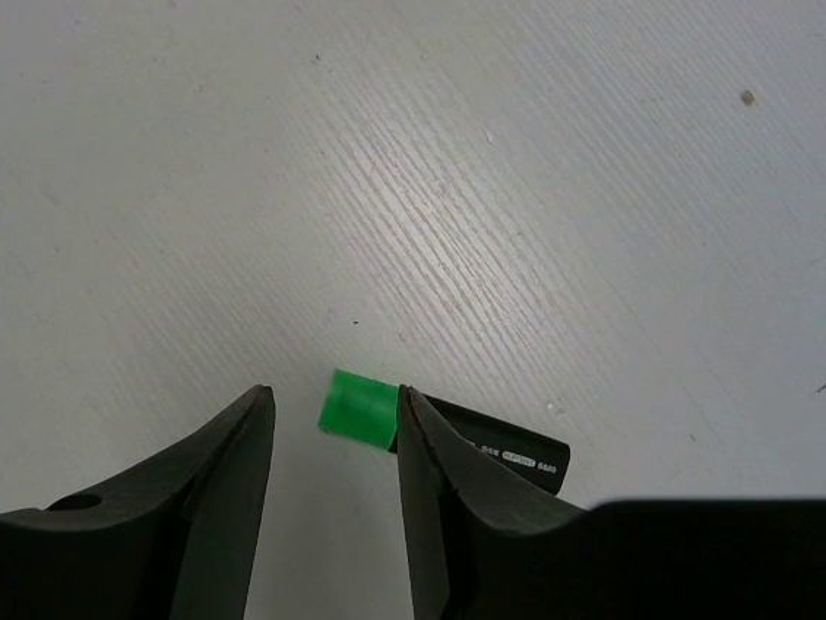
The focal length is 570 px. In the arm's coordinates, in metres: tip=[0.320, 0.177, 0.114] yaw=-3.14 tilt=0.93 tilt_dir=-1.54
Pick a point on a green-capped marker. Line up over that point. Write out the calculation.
Green-capped marker: at (360, 408)
Spot straight below the gripper: (350, 385)
Offset right in the image ≈ 0.004 m
Offset up in the image ≈ -0.009 m
Image right, in the arm's axes = (cos(yaw), sin(yaw)) = (cos(-3.14), sin(-3.14)) = (-1.000, -0.002)
Image up, in the arm's axes = (-sin(yaw), cos(yaw)) = (0.002, -1.000)
Move = offset right · image right + offset up · image up = 0.004 · (-1.000, -0.002) + (-0.009) · (0.002, -1.000) = (-0.004, 0.009) m
Target = tip + move = (0.320, 0.177) + (-0.004, 0.009) = (0.316, 0.186) m
Length of the move = √((-0.004)² + 0.009²) = 0.010 m
Already lined up (within 0.02 m)? 0.010 < 0.02, so yes
